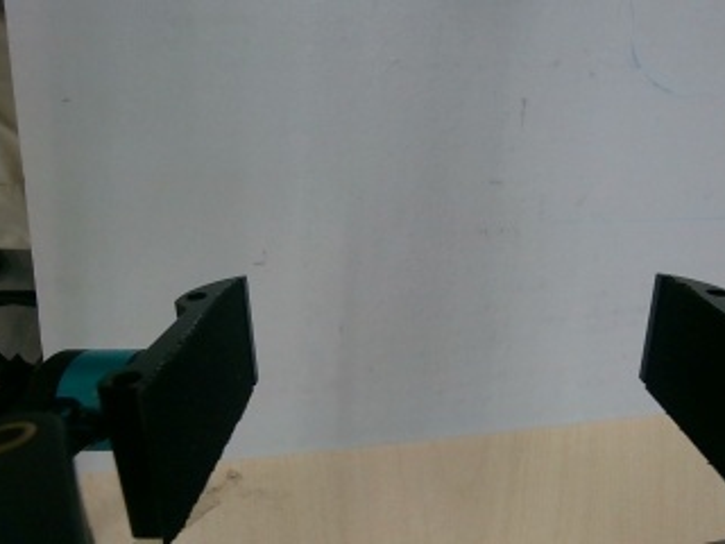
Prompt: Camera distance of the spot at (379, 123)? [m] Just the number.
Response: 0.243

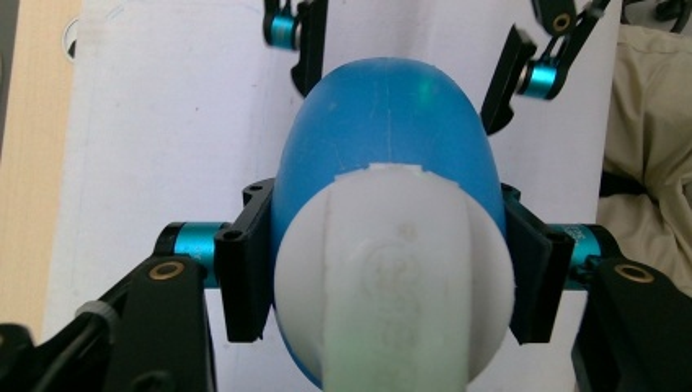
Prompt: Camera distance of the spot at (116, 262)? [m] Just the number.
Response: 0.345

